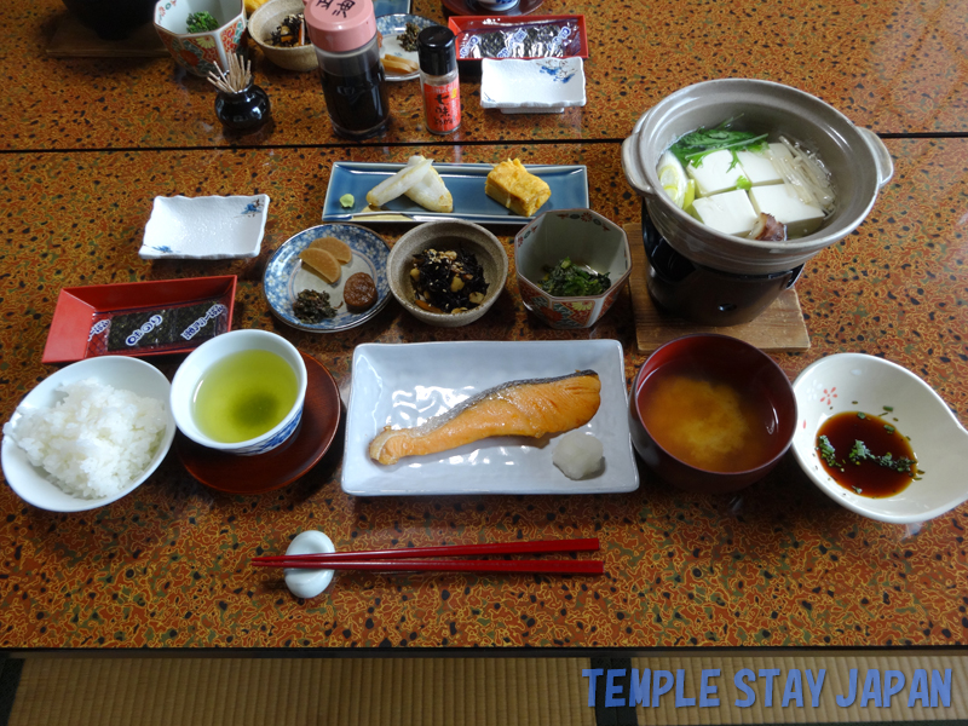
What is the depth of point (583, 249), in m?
0.661
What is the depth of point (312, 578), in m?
0.562
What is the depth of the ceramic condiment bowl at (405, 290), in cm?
67.1
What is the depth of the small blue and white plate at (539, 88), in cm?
81.3
